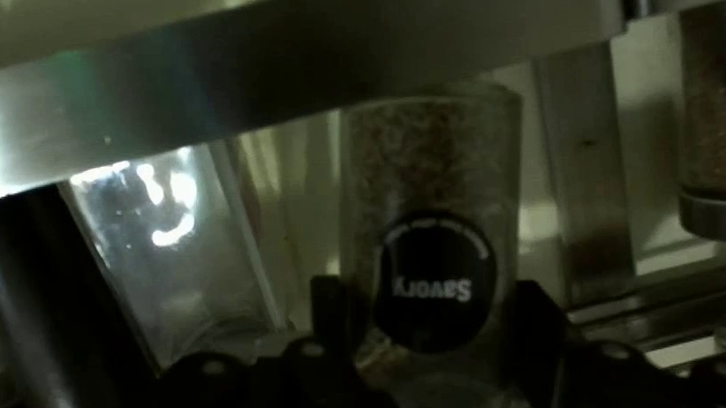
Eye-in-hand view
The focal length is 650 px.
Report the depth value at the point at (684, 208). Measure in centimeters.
22.2
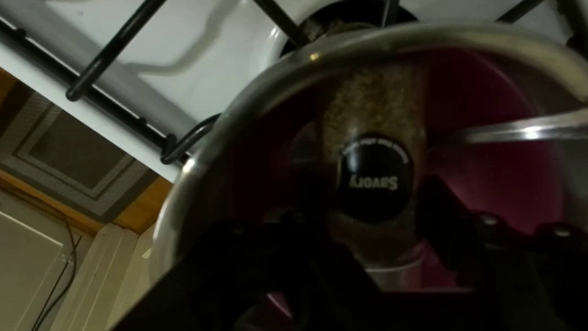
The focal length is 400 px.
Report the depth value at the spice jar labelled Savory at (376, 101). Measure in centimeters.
13.1
